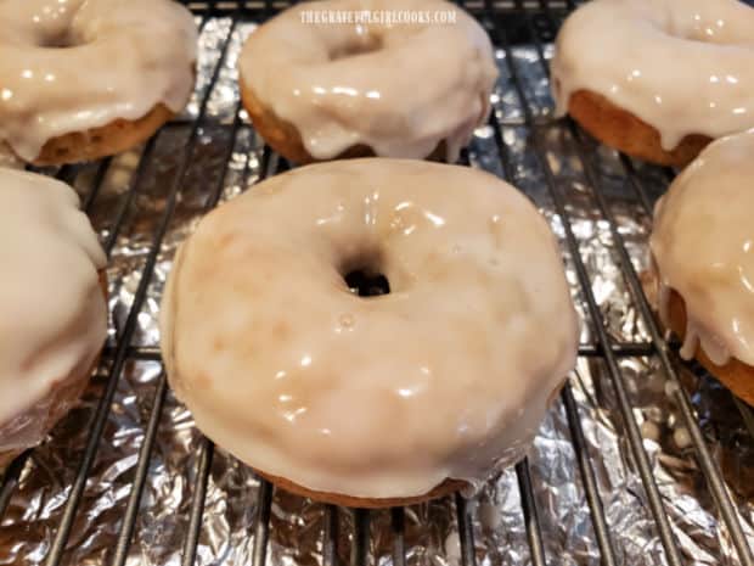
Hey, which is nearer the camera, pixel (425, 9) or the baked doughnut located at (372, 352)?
The baked doughnut located at (372, 352)

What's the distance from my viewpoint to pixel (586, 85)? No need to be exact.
32 centimetres

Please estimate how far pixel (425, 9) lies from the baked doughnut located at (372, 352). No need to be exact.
14 centimetres

